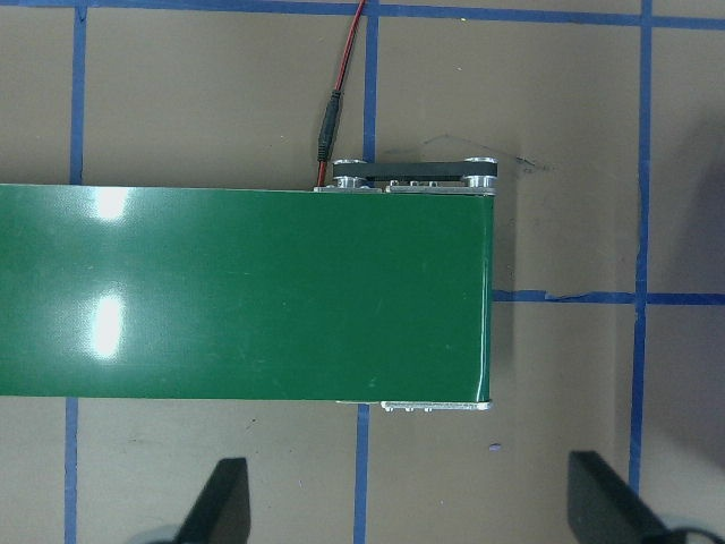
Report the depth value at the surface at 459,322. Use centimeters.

37.9 cm.

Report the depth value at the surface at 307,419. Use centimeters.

44.5 cm.

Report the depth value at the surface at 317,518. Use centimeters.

44.7 cm.

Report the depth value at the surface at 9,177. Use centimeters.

43.2 cm.

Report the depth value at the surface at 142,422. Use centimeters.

43.9 cm.

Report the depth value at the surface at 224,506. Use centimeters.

12.1 cm.

